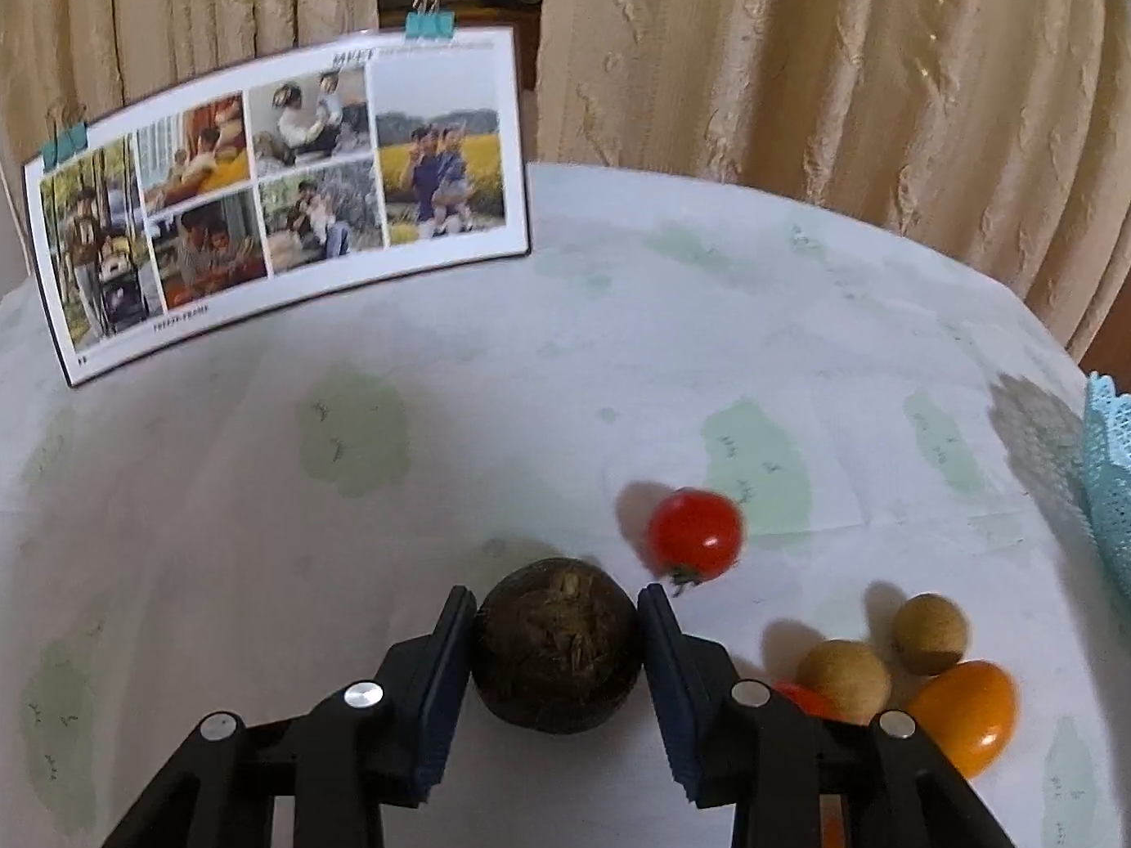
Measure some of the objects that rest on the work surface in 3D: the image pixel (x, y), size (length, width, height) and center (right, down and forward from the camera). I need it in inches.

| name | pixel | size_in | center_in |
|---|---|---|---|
| red cherry tomato | [695, 536] | [1.0, 0.9, 0.9] | [1.5, 1.4, 5.6] |

